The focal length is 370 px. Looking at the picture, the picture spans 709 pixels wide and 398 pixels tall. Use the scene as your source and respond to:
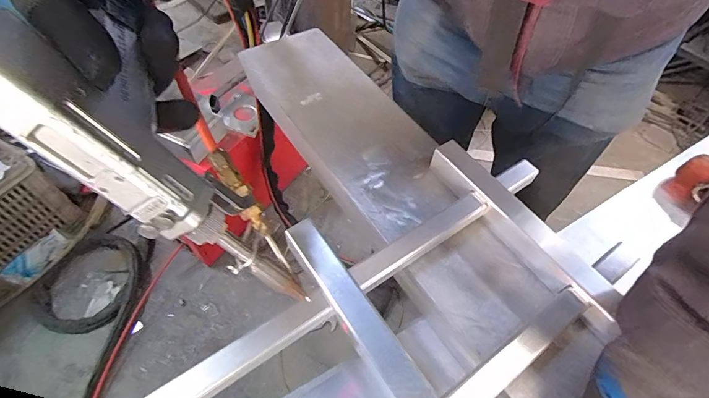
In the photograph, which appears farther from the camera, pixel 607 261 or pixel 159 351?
pixel 159 351

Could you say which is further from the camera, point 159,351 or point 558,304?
point 159,351

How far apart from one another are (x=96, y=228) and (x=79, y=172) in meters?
1.192

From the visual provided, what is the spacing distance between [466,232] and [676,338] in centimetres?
19.9

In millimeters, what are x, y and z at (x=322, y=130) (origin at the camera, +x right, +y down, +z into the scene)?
(-44, -94, 510)

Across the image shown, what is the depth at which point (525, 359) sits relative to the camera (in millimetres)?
328

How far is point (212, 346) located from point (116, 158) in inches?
38.40

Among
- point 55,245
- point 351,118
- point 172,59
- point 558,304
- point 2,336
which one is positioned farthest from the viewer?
point 55,245

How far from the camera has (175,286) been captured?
3.535ft

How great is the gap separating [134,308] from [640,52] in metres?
1.221

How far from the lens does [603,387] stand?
0.297 metres

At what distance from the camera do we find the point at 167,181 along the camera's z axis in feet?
0.714

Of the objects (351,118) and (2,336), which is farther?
(2,336)

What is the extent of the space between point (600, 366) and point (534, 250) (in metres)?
0.135

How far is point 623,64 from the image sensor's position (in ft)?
1.502

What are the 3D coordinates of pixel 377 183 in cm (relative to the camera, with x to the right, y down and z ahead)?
(2.8, -2.0, 46.6)

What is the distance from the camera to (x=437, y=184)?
472mm

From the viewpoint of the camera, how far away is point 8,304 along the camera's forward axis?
1.029m

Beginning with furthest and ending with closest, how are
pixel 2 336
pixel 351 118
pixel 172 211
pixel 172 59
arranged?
pixel 2 336, pixel 351 118, pixel 172 59, pixel 172 211

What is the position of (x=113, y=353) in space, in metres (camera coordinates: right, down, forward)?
(-0.637, 0.410, 0.986)

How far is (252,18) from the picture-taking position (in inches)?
26.29

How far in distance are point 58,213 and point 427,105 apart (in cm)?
117.6

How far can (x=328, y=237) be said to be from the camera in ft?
3.987
